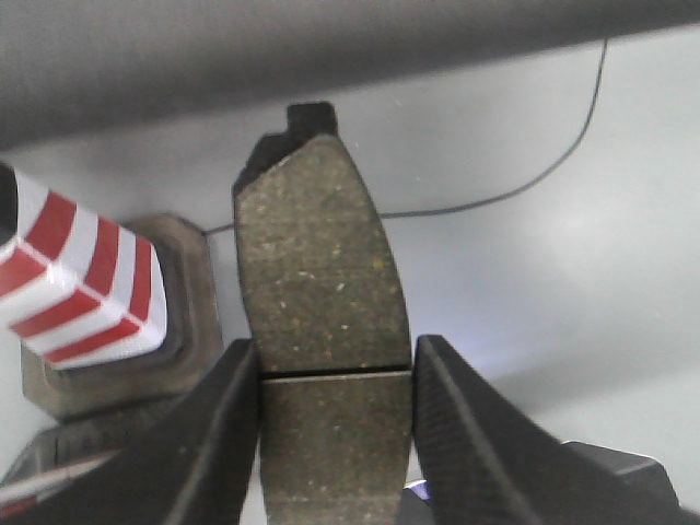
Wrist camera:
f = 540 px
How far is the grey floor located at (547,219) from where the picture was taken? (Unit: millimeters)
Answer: 964mm
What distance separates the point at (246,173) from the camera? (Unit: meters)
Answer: 0.117m
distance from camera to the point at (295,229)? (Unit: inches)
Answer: 4.3in
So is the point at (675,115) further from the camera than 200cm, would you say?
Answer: nope
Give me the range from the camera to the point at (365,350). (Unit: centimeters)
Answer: 11.4cm
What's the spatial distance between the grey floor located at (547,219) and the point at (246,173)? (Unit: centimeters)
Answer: 93.4cm
